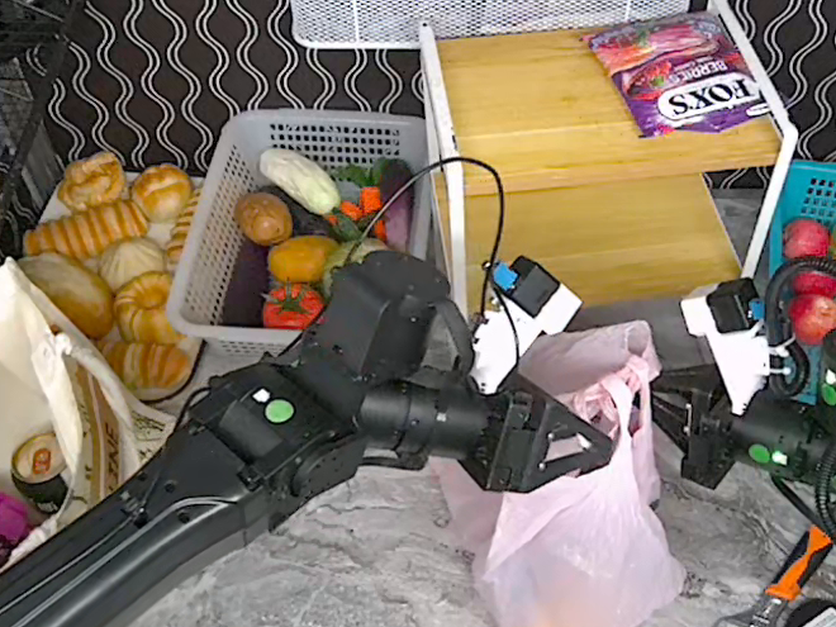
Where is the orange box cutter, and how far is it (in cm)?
(792, 576), 90.1 cm
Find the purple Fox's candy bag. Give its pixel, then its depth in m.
(678, 76), 0.818 m
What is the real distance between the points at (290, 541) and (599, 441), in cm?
41.3
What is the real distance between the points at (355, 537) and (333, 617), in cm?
8.1
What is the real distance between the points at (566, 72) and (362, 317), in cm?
41.3
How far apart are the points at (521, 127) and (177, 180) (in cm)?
54.3
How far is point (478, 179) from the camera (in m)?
0.768
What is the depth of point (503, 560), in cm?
74.2
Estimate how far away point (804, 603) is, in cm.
88.5
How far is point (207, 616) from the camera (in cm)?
88.9
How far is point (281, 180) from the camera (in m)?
1.149
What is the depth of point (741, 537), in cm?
94.1
